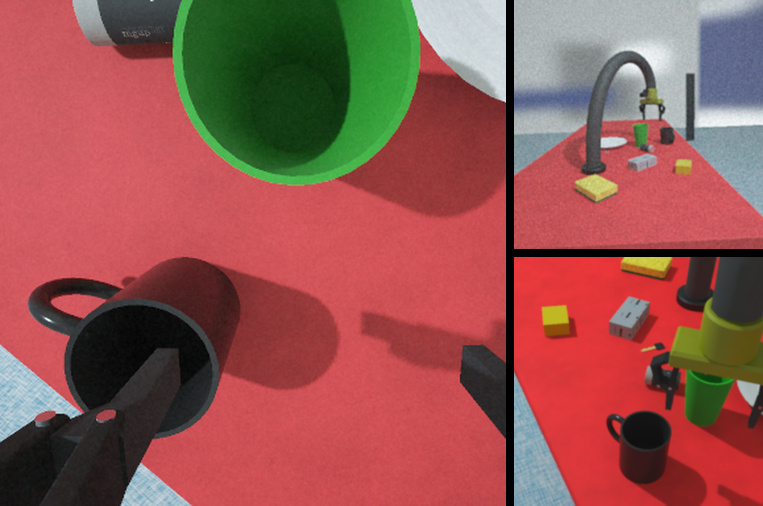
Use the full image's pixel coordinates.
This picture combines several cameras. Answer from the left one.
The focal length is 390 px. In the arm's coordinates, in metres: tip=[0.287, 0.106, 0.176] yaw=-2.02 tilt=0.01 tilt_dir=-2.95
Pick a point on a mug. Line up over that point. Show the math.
Mug: at (144, 331)
Where the gripper would land: (305, 277)
Gap right in the picture: about -0.109 m
Gap up in the picture: about -0.035 m
Picture right, in the arm's axes = (cos(yaw), sin(yaw)) = (cos(-2.02), sin(-2.02)) = (-0.434, -0.901)
Picture up, in the arm's axes = (-sin(yaw), cos(yaw)) = (0.901, -0.434)
Move = gap right * picture right + gap up * picture up = -0.109 * (-0.434, -0.901) + (-0.035) * (0.901, -0.434) = (0.016, 0.113) m
Target = tip + move = (0.287, 0.106) + (0.016, 0.113) = (0.303, 0.219) m
Length of the move = sqrt(0.016^2 + 0.113^2) = 0.114 m
Already lined up (within 0.02 m)? 0.114 >= 0.02, so no
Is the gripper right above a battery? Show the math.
Battery: at (126, 21)
Where the gripper would land: (305, 277)
Gap right in the picture: about -0.091 m
Gap up in the picture: about 0.144 m
Picture right, in the arm's axes = (cos(yaw), sin(yaw)) = (cos(-2.02), sin(-2.02)) = (-0.434, -0.901)
Picture up, in the arm's axes = (-sin(yaw), cos(yaw)) = (0.901, -0.434)
Move = gap right * picture right + gap up * picture up = -0.091 * (-0.434, -0.901) + 0.144 * (0.901, -0.434) = (0.169, 0.019) m
Target = tip + move = (0.287, 0.106) + (0.169, 0.019) = (0.456, 0.125) m
Length of the move = sqrt(0.169^2 + 0.019^2) = 0.170 m
Lined up (within 0.02 m)? 0.170 >= 0.02, so no
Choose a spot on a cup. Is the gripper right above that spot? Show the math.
Cup: at (297, 81)
Where the gripper would land: (305, 277)
Gap right in the picture: about -0.005 m
Gap up in the picture: about 0.120 m
Picture right, in the arm's axes = (cos(yaw), sin(yaw)) = (cos(-2.02), sin(-2.02)) = (-0.434, -0.901)
Picture up, in the arm's axes = (-sin(yaw), cos(yaw)) = (0.901, -0.434)
Move = gap right * picture right + gap up * picture up = -0.005 * (-0.434, -0.901) + 0.120 * (0.901, -0.434) = (0.110, -0.048) m
Target = tip + move = (0.287, 0.106) + (0.110, -0.048) = (0.397, 0.058) m
Length of the move = sqrt(0.110^2 + (-0.048)^2) = 0.120 m
Lined up (within 0.02 m)? 0.120 >= 0.02, so no
